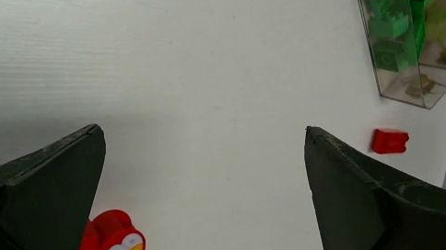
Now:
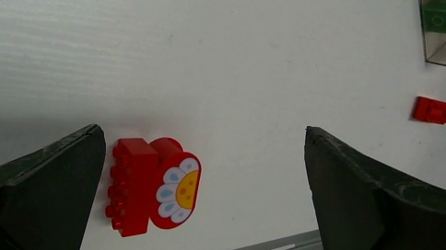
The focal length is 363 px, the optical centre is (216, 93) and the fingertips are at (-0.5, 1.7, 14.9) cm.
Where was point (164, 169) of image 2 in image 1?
[106, 248]
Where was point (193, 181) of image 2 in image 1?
out of view
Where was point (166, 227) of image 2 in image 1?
out of view
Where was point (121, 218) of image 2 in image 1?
out of view
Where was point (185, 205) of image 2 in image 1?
out of view
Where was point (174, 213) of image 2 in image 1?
out of view
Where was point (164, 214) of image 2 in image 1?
out of view
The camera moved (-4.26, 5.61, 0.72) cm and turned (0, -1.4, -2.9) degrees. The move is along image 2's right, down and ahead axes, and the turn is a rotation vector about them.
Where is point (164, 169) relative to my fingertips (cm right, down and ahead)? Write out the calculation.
In image 1: (106, 248)
Lens distortion: small
Without the rotation = (106, 248) rotated by (0, 1.4, 2.9) degrees = (108, 241)
Parallax in y = 241 - 169 = 72 px
Pixels from centre = 241 - 93 = 148 px
Depth = (focal length · move down - pixels from centre · move ahead) / parallax = (363 · 5.61 - 148 · 0.72) / 72 = (2036.43 - 106.56) / 72 = 1929.87 / 72 = 26.8 cm
Right of the camera = (x - centre x) · depth / focal length = (164 - 216) · 26.8 / 363 = -3.8 cm
Down from the camera = (y - centre y) · depth / focal length = (169 - 93) · 26.8 / 363 = 5.6 cm
From the fingertips = (right, down, depth) - fingertips = (-3.8, 5.6, 26.8) - (-0.5, 1.7, 14.9) = (-3.3, 3.9, 11.9) cm
Between the fingers? no
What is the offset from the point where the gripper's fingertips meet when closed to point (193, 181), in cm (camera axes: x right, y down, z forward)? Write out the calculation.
In image 1: out of view, so can't triangulate
Depth by eye ≈ 27.7 cm
Right of the camera = (x - centre x) · depth / focal length = (193 - 216) · 27.7 / 363 = -1.8 cm
Down from the camera = (y - centre y) · depth / focal length = (181 - 93) · 27.7 / 363 = 6.7 cm
From the fingertips = (right, down, depth) - fingertips = (-1.8, 6.7, 27.7) - (-0.5, 1.7, 14.9) = (-1.3, 5.0, 12.8) cm
Between the fingers? no
